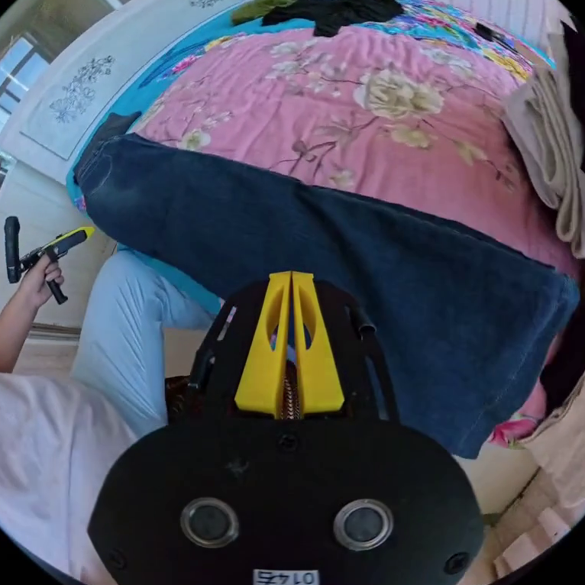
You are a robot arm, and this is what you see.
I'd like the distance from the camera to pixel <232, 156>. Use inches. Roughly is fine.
15 inches
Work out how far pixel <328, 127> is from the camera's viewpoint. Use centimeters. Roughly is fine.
35 centimeters
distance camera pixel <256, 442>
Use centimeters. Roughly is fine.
5 centimeters
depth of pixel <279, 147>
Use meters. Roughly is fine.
0.36 meters
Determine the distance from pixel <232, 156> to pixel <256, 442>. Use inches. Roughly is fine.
19 inches
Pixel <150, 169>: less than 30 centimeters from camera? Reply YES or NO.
NO
